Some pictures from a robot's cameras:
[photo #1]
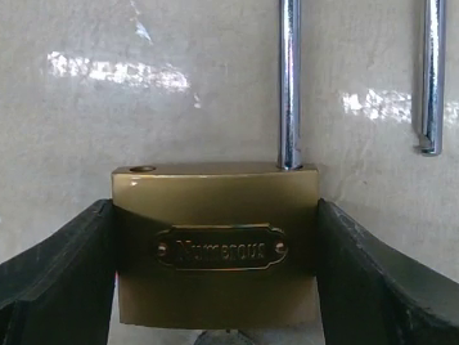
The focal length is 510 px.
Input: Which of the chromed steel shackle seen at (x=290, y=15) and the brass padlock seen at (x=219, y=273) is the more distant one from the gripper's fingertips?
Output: chromed steel shackle
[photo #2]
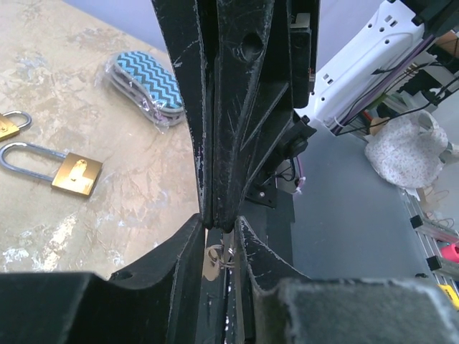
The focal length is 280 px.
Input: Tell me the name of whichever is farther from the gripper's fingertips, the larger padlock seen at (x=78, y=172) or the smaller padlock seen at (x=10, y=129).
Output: smaller padlock
